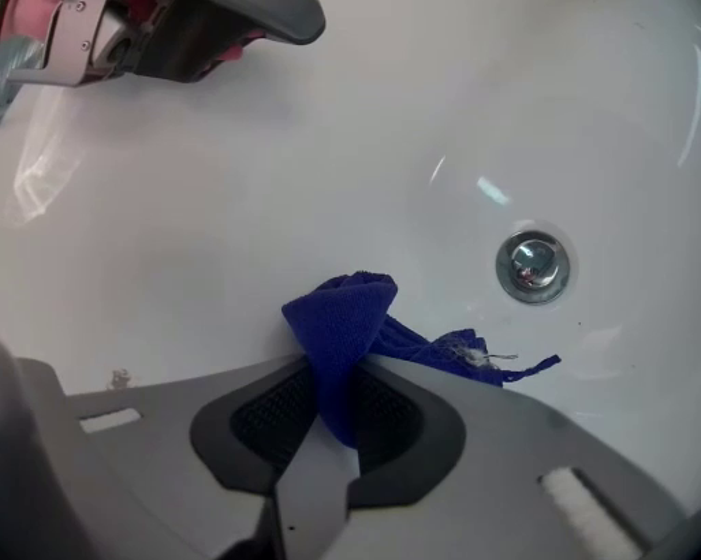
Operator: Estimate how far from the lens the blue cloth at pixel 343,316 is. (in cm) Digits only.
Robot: 10.0
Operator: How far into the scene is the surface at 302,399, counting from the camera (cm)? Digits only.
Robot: 9.1
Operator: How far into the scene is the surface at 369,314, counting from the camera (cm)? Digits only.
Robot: 10.3
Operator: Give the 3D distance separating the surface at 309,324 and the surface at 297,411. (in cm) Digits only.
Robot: 4.2
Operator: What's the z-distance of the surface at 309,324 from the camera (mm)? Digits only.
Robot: 101
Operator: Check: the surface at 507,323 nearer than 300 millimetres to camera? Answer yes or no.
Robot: Yes
